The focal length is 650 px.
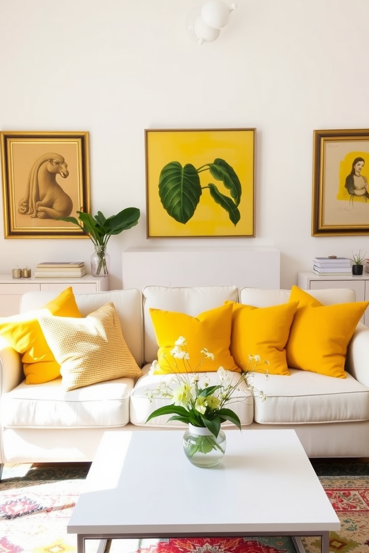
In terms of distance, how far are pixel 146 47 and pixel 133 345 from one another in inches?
101

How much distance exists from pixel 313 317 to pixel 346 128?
228cm

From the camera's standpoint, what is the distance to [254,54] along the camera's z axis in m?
5.11

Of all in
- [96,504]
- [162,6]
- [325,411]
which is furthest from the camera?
[162,6]

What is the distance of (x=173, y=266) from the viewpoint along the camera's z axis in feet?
16.2

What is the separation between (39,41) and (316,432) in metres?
3.68

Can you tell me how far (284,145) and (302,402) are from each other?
8.78 feet

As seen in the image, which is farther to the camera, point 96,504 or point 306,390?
point 306,390

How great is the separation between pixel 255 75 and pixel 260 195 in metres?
0.93

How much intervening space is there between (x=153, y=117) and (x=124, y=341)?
2237 mm

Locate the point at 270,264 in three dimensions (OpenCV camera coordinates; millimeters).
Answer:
(654, -89, 4965)

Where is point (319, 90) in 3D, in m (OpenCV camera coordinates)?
(1.06, -1.46, 5.15)

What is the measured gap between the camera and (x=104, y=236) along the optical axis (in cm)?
516

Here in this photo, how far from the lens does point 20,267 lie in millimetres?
5326

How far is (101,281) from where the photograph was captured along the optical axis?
4970 millimetres

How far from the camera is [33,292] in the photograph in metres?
3.83

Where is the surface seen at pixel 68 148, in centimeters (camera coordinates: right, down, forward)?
(-91, -100, 518)

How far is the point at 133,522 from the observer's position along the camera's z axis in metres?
2.06

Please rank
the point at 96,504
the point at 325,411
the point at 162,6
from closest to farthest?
1. the point at 96,504
2. the point at 325,411
3. the point at 162,6

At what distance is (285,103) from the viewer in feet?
16.9

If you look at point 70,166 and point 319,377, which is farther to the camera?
point 70,166

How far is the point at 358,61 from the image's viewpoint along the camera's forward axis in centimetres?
513
